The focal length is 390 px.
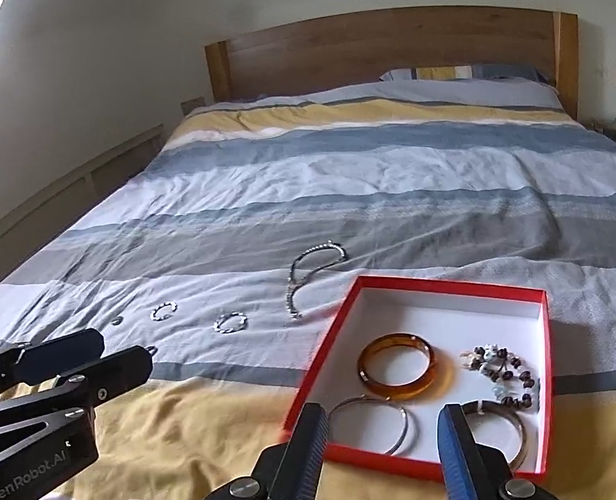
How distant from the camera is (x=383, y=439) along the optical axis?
0.952 feet

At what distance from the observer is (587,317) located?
0.334 meters

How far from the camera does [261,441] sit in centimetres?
30.9

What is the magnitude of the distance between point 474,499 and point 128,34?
254.0 cm

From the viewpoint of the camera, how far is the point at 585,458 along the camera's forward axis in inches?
8.38

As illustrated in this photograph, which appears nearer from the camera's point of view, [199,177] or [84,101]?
[199,177]

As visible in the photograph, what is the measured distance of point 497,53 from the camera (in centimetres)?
150.8

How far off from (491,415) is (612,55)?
6.709ft

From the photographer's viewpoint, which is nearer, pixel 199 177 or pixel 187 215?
pixel 187 215

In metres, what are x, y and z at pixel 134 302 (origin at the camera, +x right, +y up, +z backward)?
(-0.274, -0.070, -0.563)

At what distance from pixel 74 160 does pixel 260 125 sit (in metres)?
0.983

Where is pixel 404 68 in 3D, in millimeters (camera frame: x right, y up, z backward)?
(416, 884, -1681)

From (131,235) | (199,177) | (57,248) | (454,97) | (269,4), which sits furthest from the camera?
(269,4)

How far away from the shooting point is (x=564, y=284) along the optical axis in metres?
0.386

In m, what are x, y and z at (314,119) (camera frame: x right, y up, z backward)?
(0.010, 0.508, -1.459)

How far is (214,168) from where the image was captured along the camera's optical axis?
1.184 meters

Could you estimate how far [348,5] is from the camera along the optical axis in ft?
5.408

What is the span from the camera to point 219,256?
2.055ft

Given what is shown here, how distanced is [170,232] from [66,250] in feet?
1.169

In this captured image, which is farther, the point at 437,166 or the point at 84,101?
the point at 84,101

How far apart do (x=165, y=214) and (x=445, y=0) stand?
157.3 centimetres

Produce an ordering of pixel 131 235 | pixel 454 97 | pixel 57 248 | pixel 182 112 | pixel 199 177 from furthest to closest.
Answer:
pixel 182 112, pixel 454 97, pixel 199 177, pixel 57 248, pixel 131 235

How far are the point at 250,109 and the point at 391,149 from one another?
888 mm
